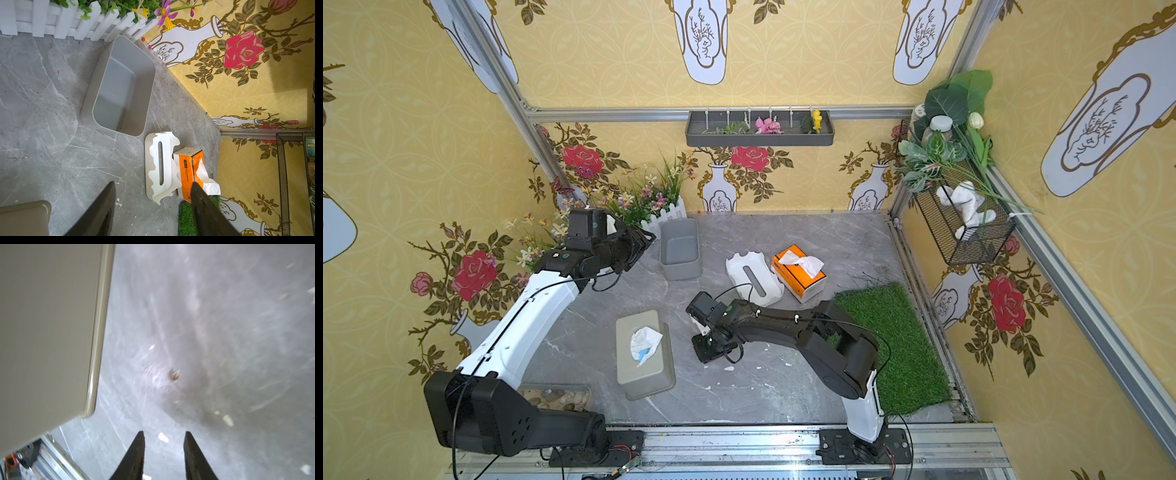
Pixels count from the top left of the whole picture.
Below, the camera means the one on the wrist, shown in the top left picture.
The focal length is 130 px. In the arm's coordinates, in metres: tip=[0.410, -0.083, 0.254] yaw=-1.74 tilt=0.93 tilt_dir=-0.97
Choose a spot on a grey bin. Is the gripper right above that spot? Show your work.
Grey bin: at (122, 88)
Spot straight below the gripper: (68, 152)
Offset right in the picture: about 0.123 m
Offset up in the picture: about 0.155 m
Picture right, in the arm's axes = (cos(yaw), sin(yaw)) = (cos(-1.74), sin(-1.74)) = (-0.168, -0.986)
Picture up, in the arm's axes = (-sin(yaw), cos(yaw)) = (0.986, -0.168)
Move = offset right * picture right + offset up * picture up = 0.123 * (-0.168, -0.986) + 0.155 * (0.986, -0.168) = (0.132, -0.147) m
Goal = tip + move = (0.410, -0.083) + (0.132, -0.147) = (0.542, -0.230) m
Distance to move = sqrt(0.132^2 + (-0.147)^2) = 0.198 m
Lined up (within 0.02 m)? 0.198 >= 0.02, so no
